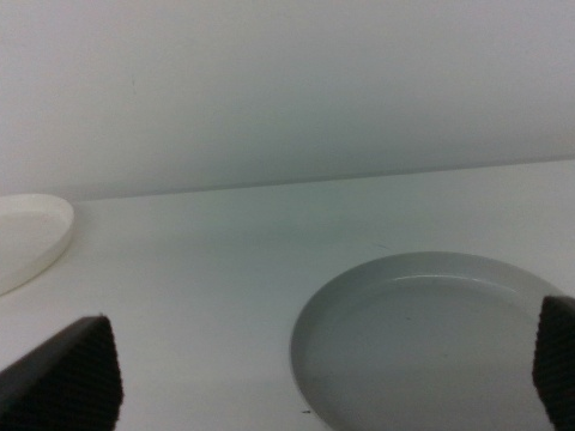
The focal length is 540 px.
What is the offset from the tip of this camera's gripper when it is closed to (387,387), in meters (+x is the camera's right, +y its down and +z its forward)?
(0.050, 0.072, 0.209)

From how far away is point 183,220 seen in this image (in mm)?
557

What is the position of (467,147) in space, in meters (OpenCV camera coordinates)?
(0.211, -0.079, 0.631)

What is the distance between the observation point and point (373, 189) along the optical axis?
57.7 cm

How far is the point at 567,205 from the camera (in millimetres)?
498

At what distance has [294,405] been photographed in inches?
12.79

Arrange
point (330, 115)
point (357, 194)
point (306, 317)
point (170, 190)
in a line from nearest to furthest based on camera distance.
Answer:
point (306, 317) < point (357, 194) < point (330, 115) < point (170, 190)

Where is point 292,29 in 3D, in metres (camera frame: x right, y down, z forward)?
(0.006, -0.195, 0.570)

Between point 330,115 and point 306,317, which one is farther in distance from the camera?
point 330,115

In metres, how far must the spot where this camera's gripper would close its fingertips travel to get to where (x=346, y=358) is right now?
0.24

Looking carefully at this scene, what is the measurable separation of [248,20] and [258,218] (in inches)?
8.18

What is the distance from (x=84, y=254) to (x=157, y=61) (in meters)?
0.22

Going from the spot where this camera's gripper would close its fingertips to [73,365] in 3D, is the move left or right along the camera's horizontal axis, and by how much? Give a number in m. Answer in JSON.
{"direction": "left", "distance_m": 0.049}

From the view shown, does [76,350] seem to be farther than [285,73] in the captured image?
No

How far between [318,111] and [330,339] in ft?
1.04

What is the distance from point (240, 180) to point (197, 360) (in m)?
0.33

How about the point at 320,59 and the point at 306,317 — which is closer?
the point at 306,317

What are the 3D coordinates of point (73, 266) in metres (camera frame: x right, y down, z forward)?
(-0.193, 0.046, 0.496)

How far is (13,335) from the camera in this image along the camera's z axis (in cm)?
41.3

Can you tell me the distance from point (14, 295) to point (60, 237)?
0.247 feet

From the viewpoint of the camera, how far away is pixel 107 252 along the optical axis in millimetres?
513

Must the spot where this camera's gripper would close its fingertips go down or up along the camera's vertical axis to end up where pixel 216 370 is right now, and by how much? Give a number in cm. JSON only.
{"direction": "down", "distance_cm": 6.9}

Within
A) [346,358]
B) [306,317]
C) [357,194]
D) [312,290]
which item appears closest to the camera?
[346,358]

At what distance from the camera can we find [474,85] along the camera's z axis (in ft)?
1.94

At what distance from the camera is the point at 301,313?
385 mm

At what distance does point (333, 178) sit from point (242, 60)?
17.6cm

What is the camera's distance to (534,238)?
45.4 cm
